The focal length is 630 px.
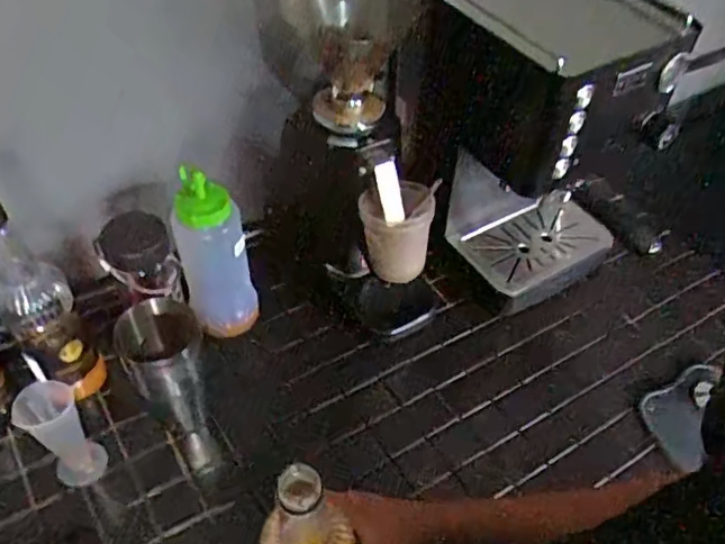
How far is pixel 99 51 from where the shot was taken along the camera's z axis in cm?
73.4

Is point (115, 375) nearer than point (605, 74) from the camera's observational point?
No

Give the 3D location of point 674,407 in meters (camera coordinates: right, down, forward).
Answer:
(0.398, 0.173, 0.787)

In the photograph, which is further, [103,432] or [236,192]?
[236,192]

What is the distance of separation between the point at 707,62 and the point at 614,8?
245 mm

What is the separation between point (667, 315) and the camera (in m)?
0.928

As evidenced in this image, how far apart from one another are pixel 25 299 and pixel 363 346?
1.328ft

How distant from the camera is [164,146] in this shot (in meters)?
0.811

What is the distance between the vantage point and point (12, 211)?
29.97 inches

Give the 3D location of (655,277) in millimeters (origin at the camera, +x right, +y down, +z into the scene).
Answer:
(434, 8, 923)

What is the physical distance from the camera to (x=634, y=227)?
898 mm

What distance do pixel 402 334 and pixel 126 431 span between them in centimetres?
36.7

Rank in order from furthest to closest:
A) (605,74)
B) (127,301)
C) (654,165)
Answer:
(654,165), (127,301), (605,74)

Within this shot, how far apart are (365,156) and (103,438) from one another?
45.2 cm

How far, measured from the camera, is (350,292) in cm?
87.5

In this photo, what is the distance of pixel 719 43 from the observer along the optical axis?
28.94 inches

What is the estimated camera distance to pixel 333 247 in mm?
859

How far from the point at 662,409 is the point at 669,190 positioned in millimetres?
299

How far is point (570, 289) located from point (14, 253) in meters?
0.706

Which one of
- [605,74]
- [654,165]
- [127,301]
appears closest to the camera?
[605,74]

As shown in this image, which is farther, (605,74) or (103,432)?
(103,432)

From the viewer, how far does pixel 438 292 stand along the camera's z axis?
0.884 meters

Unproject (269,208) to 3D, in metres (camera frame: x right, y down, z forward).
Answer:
(-0.123, -0.083, 0.839)
